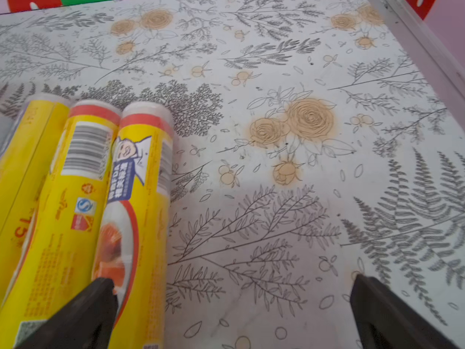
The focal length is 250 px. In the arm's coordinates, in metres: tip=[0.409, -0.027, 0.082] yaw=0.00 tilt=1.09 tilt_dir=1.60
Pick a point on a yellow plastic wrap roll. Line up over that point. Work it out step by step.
Yellow plastic wrap roll: pixel (131, 254)
Going straight down, the gripper lands at: (239, 313)
Error right in the image: about -0.056 m
Error up in the image: about 0.021 m
Image right, in the arm's axes = (cos(yaw), sin(yaw)) = (cos(0.00), sin(0.00)) = (1.000, 0.000)
Image up, in the arm's axes = (-sin(yaw), cos(yaw)) = (0.000, 1.000)
Move = error right * image right + error up * image up = -0.056 * (1.000, 0.000) + 0.021 * (0.000, 1.000) = (-0.056, 0.021) m
New position = tip + move = (0.409, -0.027) + (-0.056, 0.021) = (0.353, -0.006) m
Distance to move = sqrt((-0.056)^2 + 0.021^2) = 0.060 m
Lined up before moving (within 0.02 m)? 0.060 >= 0.02, so no
